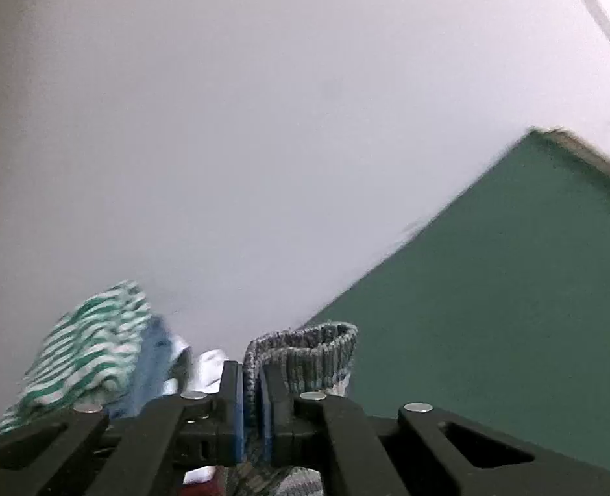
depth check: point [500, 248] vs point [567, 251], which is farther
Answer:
point [500, 248]
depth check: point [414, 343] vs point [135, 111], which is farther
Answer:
point [135, 111]
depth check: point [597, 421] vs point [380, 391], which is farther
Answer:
point [380, 391]
